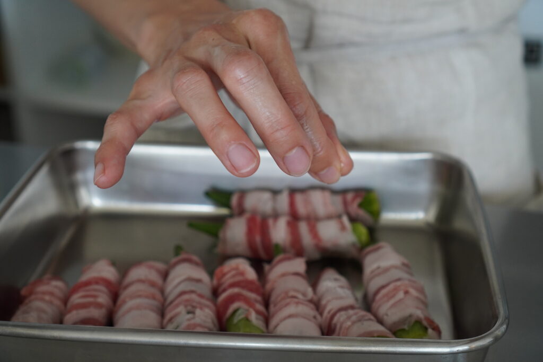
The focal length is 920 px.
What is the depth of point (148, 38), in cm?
47.8
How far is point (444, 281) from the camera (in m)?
0.483
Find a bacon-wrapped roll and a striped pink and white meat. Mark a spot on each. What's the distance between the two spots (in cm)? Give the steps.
Bacon-wrapped roll: pixel (286, 236), depth ≈ 49.3 cm
Striped pink and white meat: pixel (301, 204), depth ≈ 51.3 cm
Gap in the image plane ≈ 1.9 cm
Depth gap = 51.3 − 49.3 = 2.0 cm
Straight-line distance = √(gap in the image plane² + depth gap²) = √(1.9² + 2.0²) = 2.8 cm
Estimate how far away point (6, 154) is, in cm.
57.0
